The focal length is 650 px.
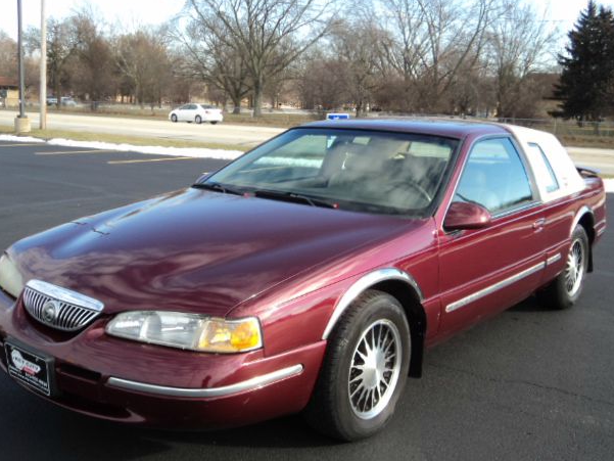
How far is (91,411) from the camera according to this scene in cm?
268

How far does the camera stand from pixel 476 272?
3856mm

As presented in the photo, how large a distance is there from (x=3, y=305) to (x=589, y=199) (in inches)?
180

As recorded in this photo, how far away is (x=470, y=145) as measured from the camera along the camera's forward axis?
4.05 metres

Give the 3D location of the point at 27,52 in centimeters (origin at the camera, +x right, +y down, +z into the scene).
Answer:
(-3142, -1995, 7352)

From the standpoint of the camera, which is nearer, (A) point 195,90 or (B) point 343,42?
(B) point 343,42

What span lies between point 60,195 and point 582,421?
29.6ft

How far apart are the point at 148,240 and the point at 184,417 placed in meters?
0.97

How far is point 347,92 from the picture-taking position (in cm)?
4850

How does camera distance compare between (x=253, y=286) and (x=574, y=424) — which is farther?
(x=574, y=424)

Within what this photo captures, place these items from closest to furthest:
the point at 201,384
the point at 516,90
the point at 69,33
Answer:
the point at 201,384 < the point at 516,90 < the point at 69,33

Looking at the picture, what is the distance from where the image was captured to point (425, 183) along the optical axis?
3800 mm

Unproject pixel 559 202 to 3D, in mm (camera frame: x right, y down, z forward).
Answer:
(1885, -206, 4893)

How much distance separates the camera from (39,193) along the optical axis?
1068cm

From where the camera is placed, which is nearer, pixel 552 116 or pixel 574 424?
pixel 574 424

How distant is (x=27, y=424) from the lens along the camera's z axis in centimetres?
322

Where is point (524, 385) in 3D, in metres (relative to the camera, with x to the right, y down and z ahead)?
(1.30, 0.93, 3.92)

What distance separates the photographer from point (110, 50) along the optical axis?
69217 mm

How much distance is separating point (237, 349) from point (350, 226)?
105 cm

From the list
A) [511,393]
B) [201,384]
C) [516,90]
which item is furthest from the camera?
[516,90]

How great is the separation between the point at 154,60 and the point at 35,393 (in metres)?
66.6

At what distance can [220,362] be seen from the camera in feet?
8.35

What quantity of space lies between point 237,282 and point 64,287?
77 cm
